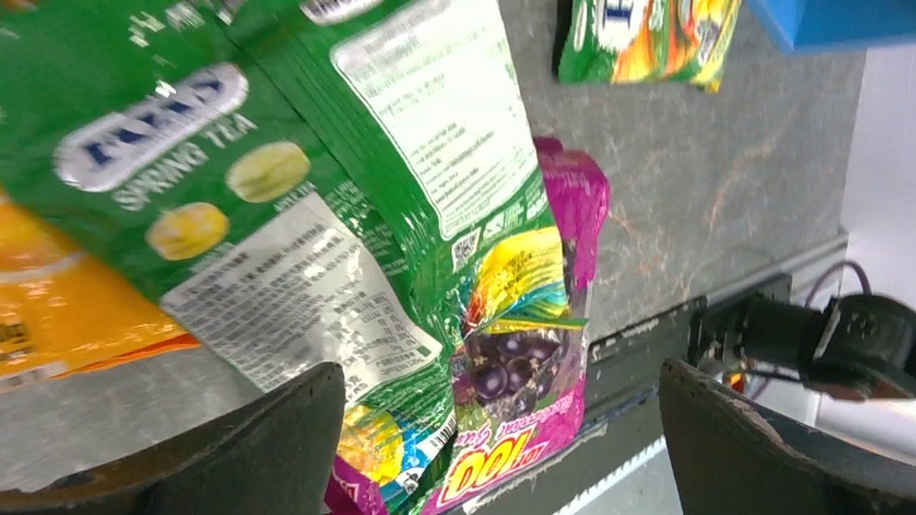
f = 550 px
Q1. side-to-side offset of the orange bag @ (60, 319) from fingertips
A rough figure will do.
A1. That's 10 centimeters to the left.

